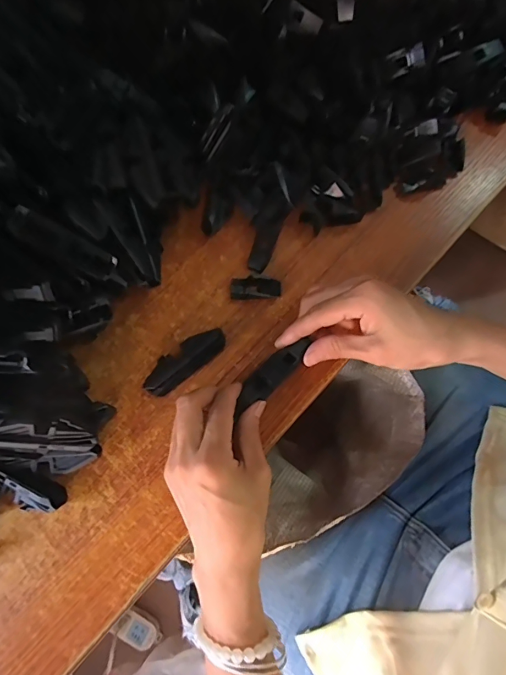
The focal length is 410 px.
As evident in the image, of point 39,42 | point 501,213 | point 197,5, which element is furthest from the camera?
point 501,213

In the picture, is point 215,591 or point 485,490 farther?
point 485,490

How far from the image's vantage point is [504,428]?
40.4 centimetres

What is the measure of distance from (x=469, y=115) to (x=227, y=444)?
36.9cm

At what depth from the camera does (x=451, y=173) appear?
1.209 feet

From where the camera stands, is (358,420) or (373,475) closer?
(373,475)

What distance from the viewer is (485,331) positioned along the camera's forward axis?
0.921 feet

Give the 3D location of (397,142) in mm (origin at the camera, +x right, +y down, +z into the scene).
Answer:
(128, -172, 362)

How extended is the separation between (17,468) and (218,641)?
18.2 centimetres

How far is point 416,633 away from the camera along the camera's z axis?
307 millimetres

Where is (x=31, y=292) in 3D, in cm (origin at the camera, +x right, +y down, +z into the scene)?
(-14.6, -3.0, 27.0)

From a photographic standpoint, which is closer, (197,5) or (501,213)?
(197,5)

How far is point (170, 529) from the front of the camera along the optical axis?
30.4 cm

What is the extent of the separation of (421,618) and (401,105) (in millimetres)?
415

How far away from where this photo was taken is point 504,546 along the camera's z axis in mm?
303

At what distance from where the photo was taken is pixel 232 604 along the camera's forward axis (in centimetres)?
26.3

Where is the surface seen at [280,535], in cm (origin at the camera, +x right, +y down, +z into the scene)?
(2.8, 19.6, 40.6)

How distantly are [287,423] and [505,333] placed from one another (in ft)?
0.554

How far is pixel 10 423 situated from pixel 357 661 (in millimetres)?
343

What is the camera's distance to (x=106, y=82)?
333 mm

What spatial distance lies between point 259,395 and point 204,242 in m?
0.144

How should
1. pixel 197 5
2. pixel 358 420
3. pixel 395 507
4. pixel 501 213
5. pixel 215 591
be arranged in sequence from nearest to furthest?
pixel 215 591 < pixel 197 5 < pixel 395 507 < pixel 358 420 < pixel 501 213

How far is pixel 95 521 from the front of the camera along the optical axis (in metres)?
0.306
